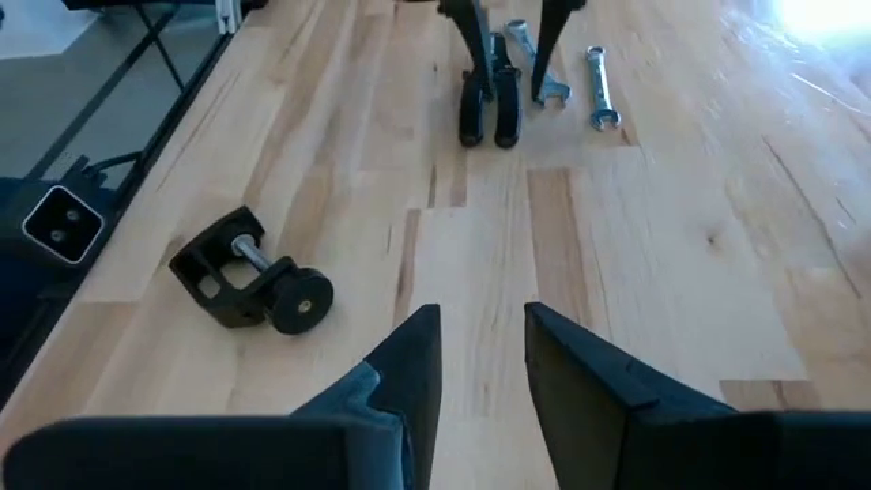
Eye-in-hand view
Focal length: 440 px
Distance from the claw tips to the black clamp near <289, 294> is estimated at 17 centimeters.
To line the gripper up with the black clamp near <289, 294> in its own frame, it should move 10 centimeters to the left and 6 centimeters down.
